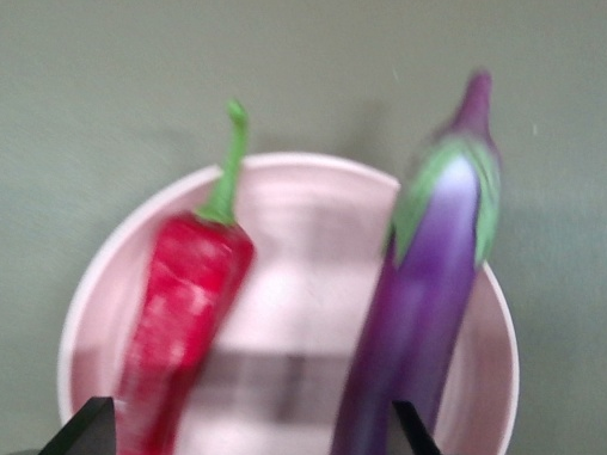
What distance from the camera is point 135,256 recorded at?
19.9 cm

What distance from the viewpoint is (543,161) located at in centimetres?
23.4

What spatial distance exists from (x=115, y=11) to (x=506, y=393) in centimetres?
25.1

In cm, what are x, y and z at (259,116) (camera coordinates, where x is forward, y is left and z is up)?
(22.3, 2.1, 5.3)

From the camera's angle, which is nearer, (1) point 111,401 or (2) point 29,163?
(1) point 111,401

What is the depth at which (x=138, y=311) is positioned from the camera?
8.11 inches

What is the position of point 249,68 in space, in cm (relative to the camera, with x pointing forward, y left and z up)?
(22.3, 2.6, 7.5)

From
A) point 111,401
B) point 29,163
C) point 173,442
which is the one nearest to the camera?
point 111,401

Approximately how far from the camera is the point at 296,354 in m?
0.221

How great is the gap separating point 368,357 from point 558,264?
0.442 ft

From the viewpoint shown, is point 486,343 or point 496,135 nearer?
point 486,343

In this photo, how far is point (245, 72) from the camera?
22.2 cm

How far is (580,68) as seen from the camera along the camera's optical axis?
0.235 meters

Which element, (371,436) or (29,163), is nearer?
(371,436)

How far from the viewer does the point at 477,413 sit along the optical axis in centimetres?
21.5

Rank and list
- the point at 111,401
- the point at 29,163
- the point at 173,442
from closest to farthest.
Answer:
1. the point at 111,401
2. the point at 173,442
3. the point at 29,163

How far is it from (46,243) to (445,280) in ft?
0.597

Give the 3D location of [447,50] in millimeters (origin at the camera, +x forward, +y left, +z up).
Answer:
(230, -69, 85)

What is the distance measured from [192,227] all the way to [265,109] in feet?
0.241

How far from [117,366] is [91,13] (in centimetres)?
16.5

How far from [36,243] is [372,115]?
17.3 cm

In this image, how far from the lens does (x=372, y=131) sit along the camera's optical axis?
227 millimetres

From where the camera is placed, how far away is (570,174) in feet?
0.772
